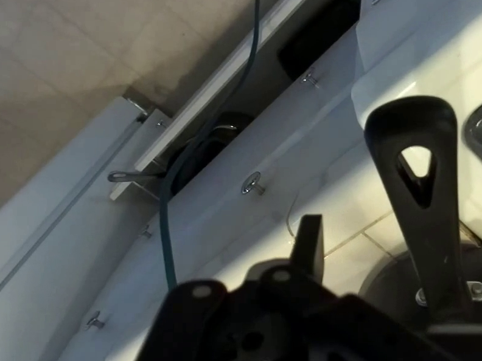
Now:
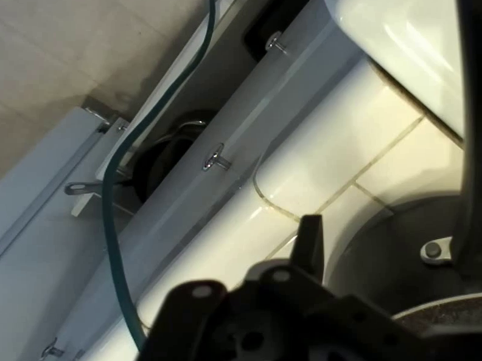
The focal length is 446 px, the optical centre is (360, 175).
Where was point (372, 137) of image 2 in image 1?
[379, 203]
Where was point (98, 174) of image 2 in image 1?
[137, 165]
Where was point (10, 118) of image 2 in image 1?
[57, 99]
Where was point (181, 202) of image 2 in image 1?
[217, 210]
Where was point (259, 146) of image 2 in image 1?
[290, 184]
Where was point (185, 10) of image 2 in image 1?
[226, 17]
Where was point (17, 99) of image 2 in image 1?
[66, 84]
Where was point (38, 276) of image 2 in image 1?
[78, 252]
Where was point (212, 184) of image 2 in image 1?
[247, 204]
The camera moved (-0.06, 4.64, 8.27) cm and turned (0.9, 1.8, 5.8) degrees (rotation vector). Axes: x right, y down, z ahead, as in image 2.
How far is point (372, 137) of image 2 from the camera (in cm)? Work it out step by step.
In image 1: (379, 203)
Lens distortion: small
With the camera's turn undone = (379, 203) rotated by (-0.9, -1.8, -5.8) degrees = (368, 209)
Parallax in y = 209 − 137 = 72 px
Pixels from centre = 209 − 175 = 34 px
Depth = (focal length × move down − pixels from centre × move ahead) ÷ parallax = (446 × 4.64 − 34 × 8.27) ÷ 72 = (2069.44 − 281.18) ÷ 72 = 1788.26 ÷ 72 = 24.8 cm
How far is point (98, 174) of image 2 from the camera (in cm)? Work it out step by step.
In image 1: (137, 165)
Lens distortion: small
With the camera's turn undone = (137, 165) rotated by (-0.9, -1.8, -5.8) degrees = (120, 196)
Parallax in x = 120 − 98 = 22 px
Pixels from centre = 120 − 360 = -240 px
Depth = (focal length × move right − pixels from centre × move ahead) ÷ parallax = (446 × (-0.06) − (-240) × 8.27) ÷ 22 = (-26.76 − (-1984.8)) ÷ 22 = 1958.04 ÷ 22 = 89.0 cm
